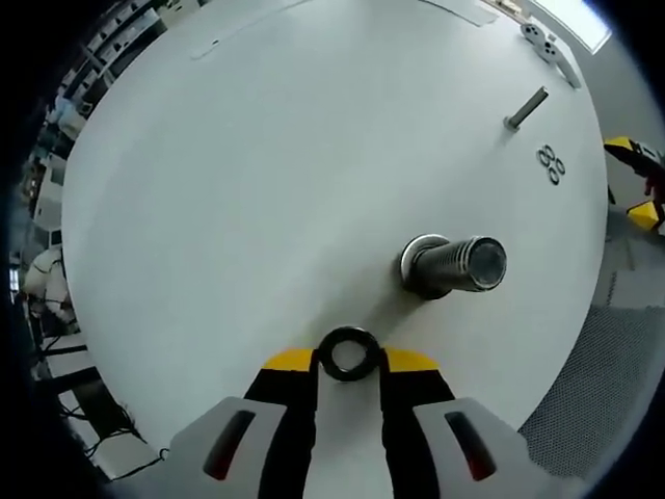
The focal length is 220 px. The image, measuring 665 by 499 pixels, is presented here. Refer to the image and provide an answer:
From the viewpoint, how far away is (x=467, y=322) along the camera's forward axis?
4.92 inches

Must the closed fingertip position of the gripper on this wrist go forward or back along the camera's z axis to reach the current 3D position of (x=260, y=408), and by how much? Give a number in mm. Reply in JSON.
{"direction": "back", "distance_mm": 70}

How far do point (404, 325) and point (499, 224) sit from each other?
3.95 inches

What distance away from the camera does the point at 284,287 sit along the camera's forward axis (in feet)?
0.425

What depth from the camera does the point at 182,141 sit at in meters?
0.143

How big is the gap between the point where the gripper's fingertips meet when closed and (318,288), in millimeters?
33

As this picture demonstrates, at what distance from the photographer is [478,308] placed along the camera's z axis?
0.126 m

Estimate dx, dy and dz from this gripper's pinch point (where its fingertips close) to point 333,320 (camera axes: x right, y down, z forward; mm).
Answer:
(-5, -10, 3)

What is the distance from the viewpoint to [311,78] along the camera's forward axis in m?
0.146

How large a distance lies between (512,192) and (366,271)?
0.135m

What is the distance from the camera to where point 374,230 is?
13.2cm

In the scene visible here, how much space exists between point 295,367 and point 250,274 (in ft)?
0.233

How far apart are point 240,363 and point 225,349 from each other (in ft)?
0.046

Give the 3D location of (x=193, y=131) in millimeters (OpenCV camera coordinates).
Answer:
(-140, -112, 144)

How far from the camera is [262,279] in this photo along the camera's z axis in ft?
0.428

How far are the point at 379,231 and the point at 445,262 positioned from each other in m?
0.059

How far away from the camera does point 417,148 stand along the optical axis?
13.8 centimetres

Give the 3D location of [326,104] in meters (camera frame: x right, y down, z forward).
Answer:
(-0.015, -0.115, 0.143)

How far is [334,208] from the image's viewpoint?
134 mm

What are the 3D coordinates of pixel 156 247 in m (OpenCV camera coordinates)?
(-0.158, -0.004, 0.134)

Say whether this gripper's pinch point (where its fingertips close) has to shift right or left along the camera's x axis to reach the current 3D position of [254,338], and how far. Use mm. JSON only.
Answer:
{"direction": "left", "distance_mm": 57}

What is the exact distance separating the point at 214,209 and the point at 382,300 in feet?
0.428
